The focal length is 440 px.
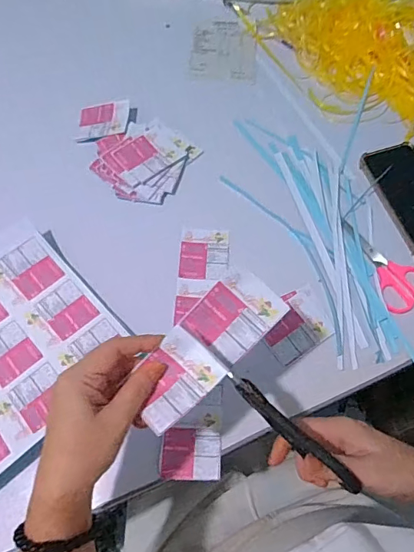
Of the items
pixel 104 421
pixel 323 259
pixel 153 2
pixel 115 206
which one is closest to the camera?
pixel 104 421

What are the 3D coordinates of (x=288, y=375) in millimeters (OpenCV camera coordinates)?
(90, 110, 466)

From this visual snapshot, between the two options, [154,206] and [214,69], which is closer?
[154,206]

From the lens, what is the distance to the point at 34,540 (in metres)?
0.292

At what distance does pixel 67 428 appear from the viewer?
1.012 ft

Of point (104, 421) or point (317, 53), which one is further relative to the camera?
point (317, 53)

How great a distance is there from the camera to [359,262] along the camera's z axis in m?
0.518

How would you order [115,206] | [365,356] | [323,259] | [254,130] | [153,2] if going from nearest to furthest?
[365,356] → [323,259] → [115,206] → [254,130] → [153,2]

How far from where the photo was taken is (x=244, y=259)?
53.1 cm

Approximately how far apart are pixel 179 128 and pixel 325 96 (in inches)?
8.69

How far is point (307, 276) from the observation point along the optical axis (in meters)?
0.514

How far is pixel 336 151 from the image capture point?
23.75 inches

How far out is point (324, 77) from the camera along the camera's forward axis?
66.8 cm

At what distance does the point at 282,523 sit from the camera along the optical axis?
0.468 m

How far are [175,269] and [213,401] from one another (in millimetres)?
164

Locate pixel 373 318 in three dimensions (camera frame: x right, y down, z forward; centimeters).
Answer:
(19.2, 5.0, 48.4)

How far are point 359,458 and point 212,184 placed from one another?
1.249ft

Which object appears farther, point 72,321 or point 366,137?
point 366,137

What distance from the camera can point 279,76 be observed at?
680 millimetres

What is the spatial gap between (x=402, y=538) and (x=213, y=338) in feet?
0.665

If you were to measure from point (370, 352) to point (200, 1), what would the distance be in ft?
2.055

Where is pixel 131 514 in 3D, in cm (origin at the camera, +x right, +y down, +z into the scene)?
(-9.8, 31.4, 55.5)

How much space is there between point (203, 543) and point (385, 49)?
28.50 inches
